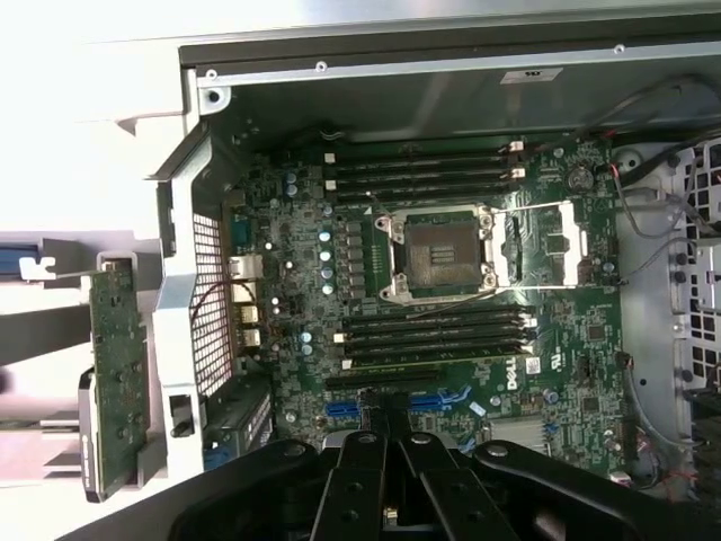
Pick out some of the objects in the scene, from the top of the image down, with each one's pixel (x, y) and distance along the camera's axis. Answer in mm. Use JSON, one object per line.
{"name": "black cable", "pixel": [598, 120], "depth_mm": 278}
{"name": "black cable", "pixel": [638, 174], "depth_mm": 365}
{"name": "black cable", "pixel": [682, 202], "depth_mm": 345}
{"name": "metal CPU socket", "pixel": [450, 254], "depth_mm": 349}
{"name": "green computer motherboard", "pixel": [474, 280], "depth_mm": 350}
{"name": "green circuit board card", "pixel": [114, 398], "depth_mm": 304}
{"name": "black cable", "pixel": [656, 476], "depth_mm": 360}

